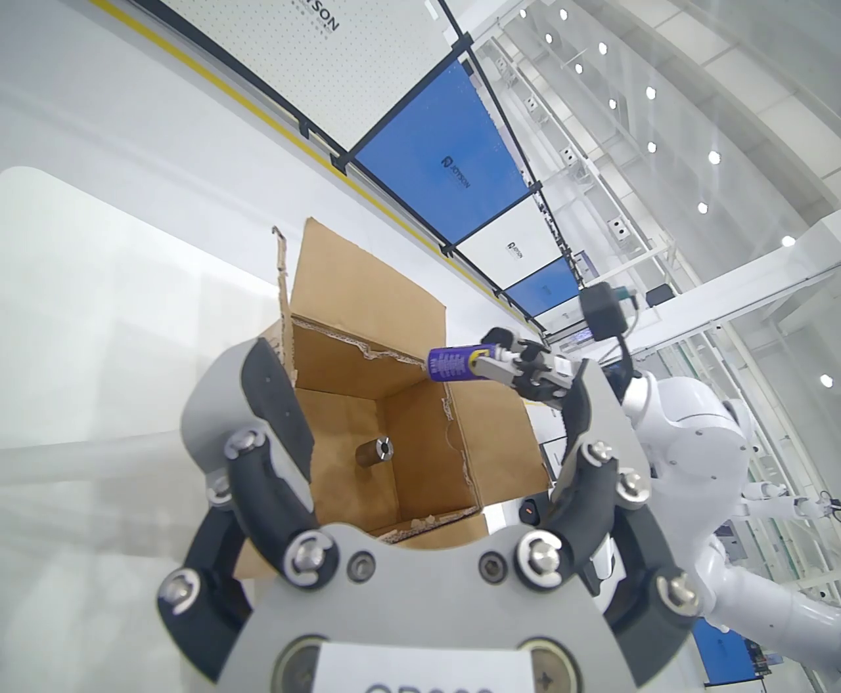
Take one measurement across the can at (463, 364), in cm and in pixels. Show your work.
Real span ≈ 4.3 cm
Endpoints: (463, 347), (464, 381)
Span in the image = √((464 - 463)² + (381 - 347)²) = 34 px
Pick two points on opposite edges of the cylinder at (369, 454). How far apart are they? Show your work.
Real span ≈ 6.5 cm
Endpoints: (355, 460), (392, 445)
Span in the image = √((392 - 355)² + (460 - 445)²) = 40 px
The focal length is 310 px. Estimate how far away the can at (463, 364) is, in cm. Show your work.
Distance from the camera = focal length × real span / span in the image = 310 × 4.3 / 34 = 39.2 cm
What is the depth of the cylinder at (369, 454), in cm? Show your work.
Distance from the camera = focal length × real span / span in the image = 310 × 6.5 / 40 = 50.4 cm
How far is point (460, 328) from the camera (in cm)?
278.3
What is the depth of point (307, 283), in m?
0.348
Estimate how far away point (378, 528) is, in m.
0.479
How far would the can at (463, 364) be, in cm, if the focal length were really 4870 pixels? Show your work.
Distance from the camera = focal length × real span / span in the image = 4870 × 4.3 / 34 = 615.9 cm
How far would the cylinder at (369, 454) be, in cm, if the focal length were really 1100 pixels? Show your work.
Distance from the camera = focal length × real span / span in the image = 1100 × 6.5 / 40 = 178.8 cm
